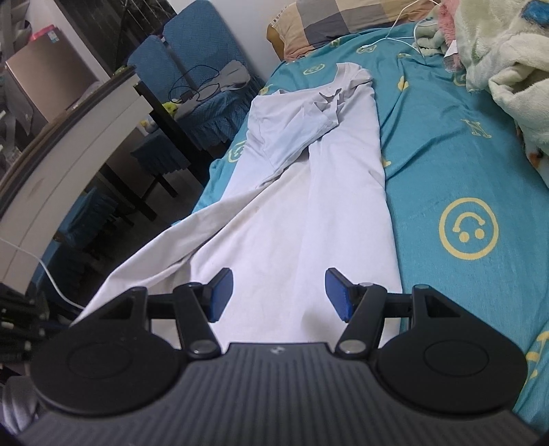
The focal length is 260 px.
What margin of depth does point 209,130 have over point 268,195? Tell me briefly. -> 79.7 cm.
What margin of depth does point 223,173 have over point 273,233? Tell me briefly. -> 22.4 cm.
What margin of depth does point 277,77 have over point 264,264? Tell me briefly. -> 53.7 cm.
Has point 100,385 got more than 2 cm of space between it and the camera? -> yep
